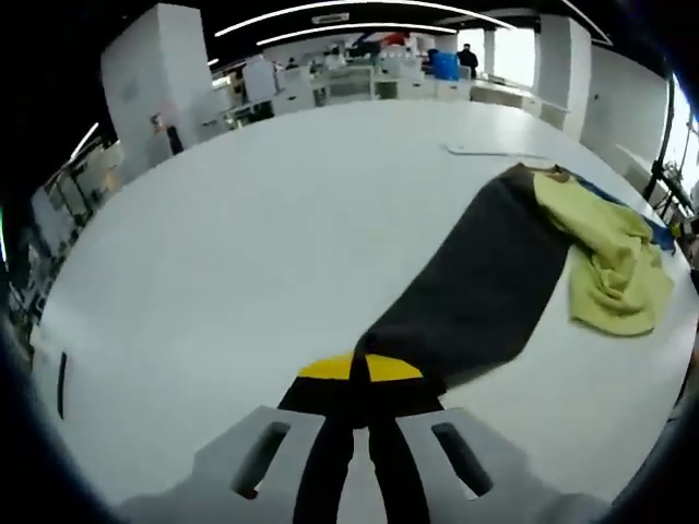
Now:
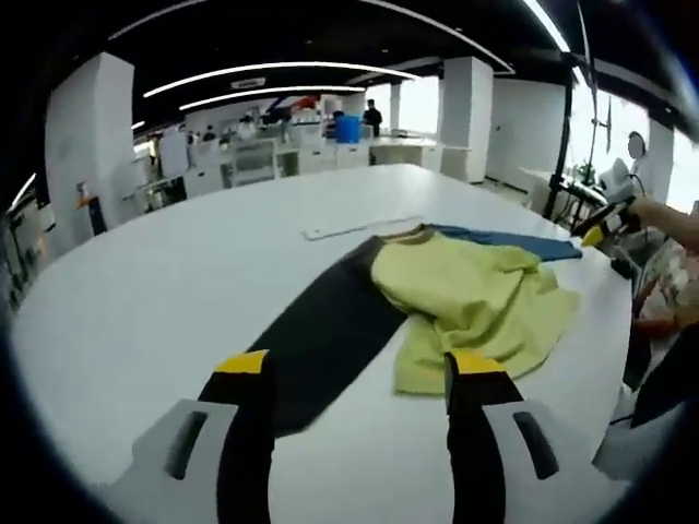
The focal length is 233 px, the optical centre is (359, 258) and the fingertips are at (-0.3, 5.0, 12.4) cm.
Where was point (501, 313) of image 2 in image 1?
[633, 269]
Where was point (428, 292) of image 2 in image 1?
[588, 226]
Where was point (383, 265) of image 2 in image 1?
[543, 191]
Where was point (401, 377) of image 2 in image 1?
[574, 303]
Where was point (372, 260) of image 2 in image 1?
[532, 184]
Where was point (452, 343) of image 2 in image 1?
[609, 282]
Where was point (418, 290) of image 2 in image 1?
[580, 223]
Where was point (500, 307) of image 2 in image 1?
[632, 263]
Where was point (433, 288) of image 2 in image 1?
[591, 224]
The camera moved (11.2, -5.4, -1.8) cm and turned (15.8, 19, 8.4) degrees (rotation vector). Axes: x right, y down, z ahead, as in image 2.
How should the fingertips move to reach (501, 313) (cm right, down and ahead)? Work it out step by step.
In image 1: (633, 269)
Lens distortion: too large to triangulate
Depth ≈ 25.3 cm
Right of the camera ≈ 18.4 cm
Down from the camera ≈ 7.2 cm
Offset = (right, down, depth) - fingertips = (18.4, 7.2, 25.3) - (-0.3, 5.0, 12.4) = (18.7, 2.2, 12.9) cm
Would the fingertips close on that exact spot? no
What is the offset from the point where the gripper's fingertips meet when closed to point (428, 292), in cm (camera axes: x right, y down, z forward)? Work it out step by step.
In image 1: (588, 226)
Lens distortion: too large to triangulate
Depth ≈ 29.5 cm
Right of the camera ≈ 9.2 cm
Down from the camera ≈ 4.5 cm
Offset = (right, down, depth) - fingertips = (9.2, 4.5, 29.5) - (-0.3, 5.0, 12.4) = (9.5, -0.5, 17.1) cm
Would the fingertips close on that exact spot? no
